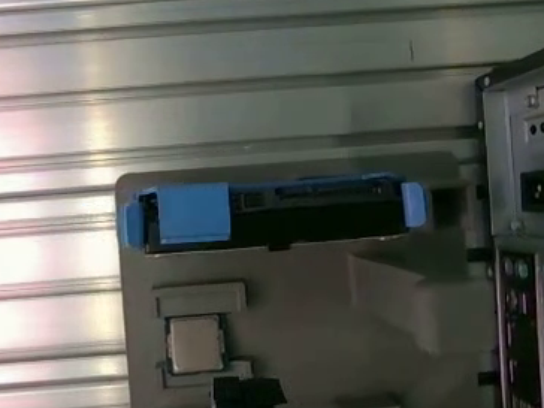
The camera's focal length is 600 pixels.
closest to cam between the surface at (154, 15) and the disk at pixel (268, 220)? the disk at pixel (268, 220)
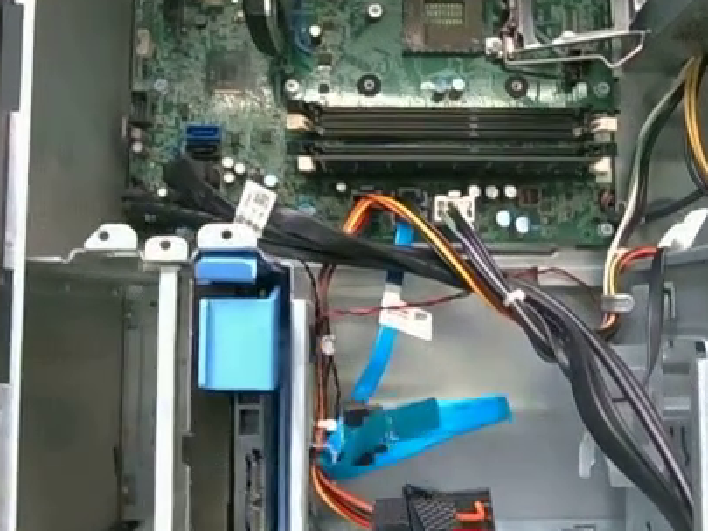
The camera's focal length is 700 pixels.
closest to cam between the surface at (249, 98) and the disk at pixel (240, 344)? the disk at pixel (240, 344)
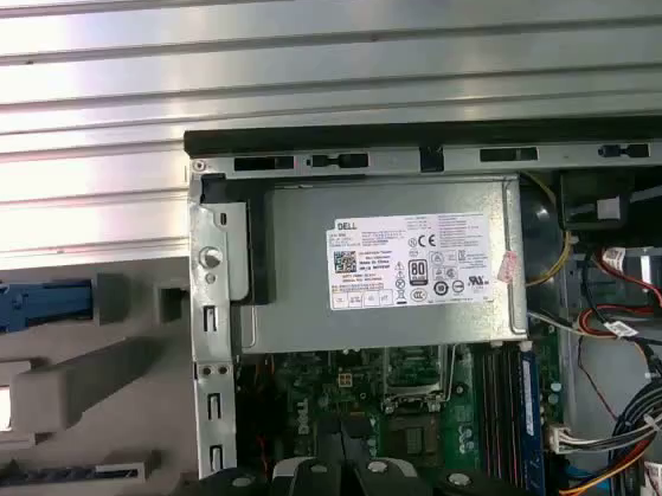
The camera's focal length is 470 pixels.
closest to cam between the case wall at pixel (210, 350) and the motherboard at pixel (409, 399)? the case wall
